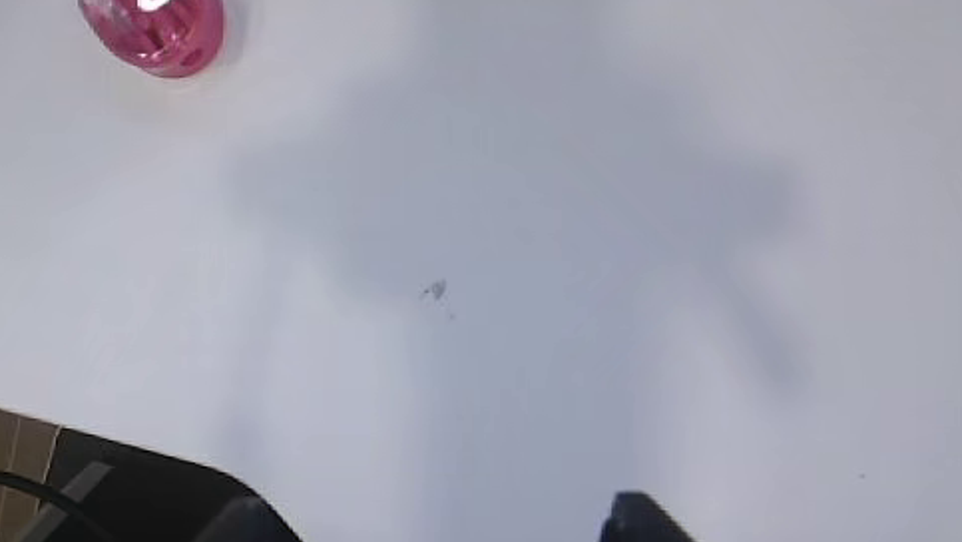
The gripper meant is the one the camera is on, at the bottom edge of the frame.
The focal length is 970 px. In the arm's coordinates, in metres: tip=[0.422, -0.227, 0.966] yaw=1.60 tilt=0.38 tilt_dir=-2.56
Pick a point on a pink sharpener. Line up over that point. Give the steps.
Pink sharpener: pixel (152, 2)
Going straight down, the gripper lands at: (538, 339)
Gap right in the picture ≈ -0.115 m
Gap up in the picture ≈ 0.100 m
Picture right, in the arm's axes = (cos(yaw), sin(yaw)) = (cos(1.60), sin(1.60)) = (-0.029, 1.000)
Picture up, in the arm's axes = (-sin(yaw), cos(yaw)) = (-1.000, -0.029)
Move = gap right * picture right + gap up * picture up = -0.115 * (-0.029, 1.000) + 0.100 * (-1.000, -0.029) = (-0.097, -0.118) m
Target = tip + move = (0.422, -0.227) + (-0.097, -0.118) = (0.325, -0.345) m
Length of the move = sqrt((-0.097)^2 + (-0.118)^2) = 0.153 m
Lined up before the move (within 0.02 m)? 0.153 >= 0.02, so no
